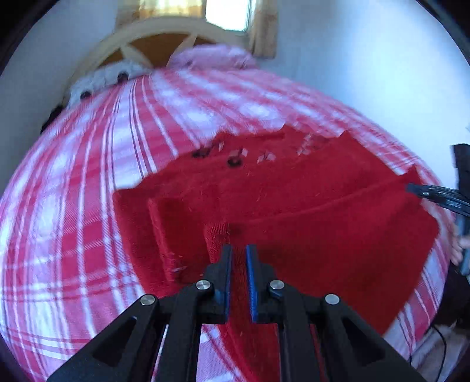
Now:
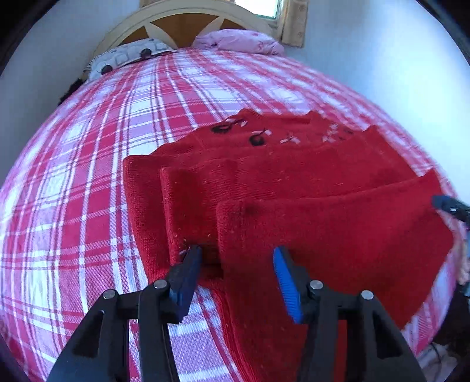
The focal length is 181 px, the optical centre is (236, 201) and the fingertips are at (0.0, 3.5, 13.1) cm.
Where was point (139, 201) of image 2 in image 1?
[132, 231]
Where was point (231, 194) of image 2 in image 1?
[216, 217]
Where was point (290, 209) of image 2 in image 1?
[272, 225]
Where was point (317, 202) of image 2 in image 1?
[296, 215]
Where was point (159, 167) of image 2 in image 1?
[146, 199]
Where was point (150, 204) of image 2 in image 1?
[142, 233]
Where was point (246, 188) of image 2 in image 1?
[229, 210]
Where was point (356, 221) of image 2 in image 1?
[332, 228]
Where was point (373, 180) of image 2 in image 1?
[348, 186]
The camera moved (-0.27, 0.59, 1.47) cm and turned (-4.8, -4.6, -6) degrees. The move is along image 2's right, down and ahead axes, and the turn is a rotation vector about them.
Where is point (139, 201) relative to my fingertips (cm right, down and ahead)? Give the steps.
In image 1: (132, 231)
Lens distortion: too large to triangulate
Depth by eye ≈ 13.8 cm
Right of the camera ≈ -8.2 cm
Down from the camera ≈ 0.0 cm
From the fingertips = (right, down, depth) − fingertips = (-8.2, 0.0, 13.8) − (0.0, 3.5, 13.1) = (-8.2, -3.5, 0.7) cm
Between the fingers? no
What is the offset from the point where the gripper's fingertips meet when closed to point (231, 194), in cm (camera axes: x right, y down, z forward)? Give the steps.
In image 1: (216, 217)
Lens distortion: small
Without the rotation = (216, 217) rotated by (4.8, 4.6, 6) degrees = (230, 200)
Disparity in y = 200 − 194 = 6 px, too small to triangulate
Depth by eye ≈ 15.6 cm
Right of the camera = (x − centre x) × depth ÷ focal length = (231 − 236) × 15.6 ÷ 181 = -0.4 cm
Down from the camera = (y − centre y) × depth ÷ focal length = (194 − 201) × 15.6 ÷ 181 = -0.6 cm
From the fingertips = (right, down, depth) − fingertips = (-0.4, -0.6, 15.6) − (0.0, 3.5, 13.1) = (-0.4, -4.1, 2.5) cm
Between the fingers? no
